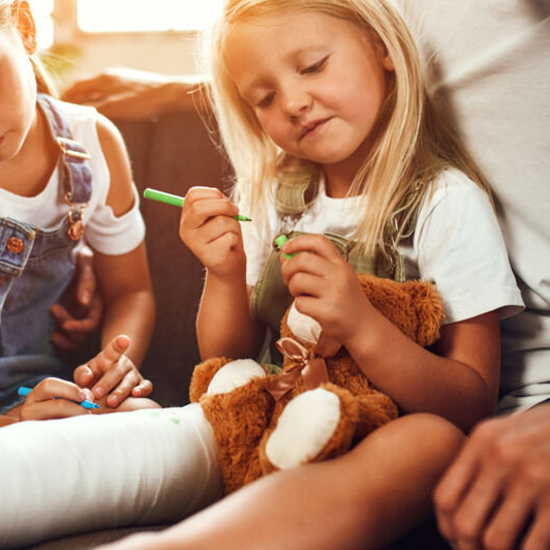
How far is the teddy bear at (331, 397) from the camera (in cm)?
81.0
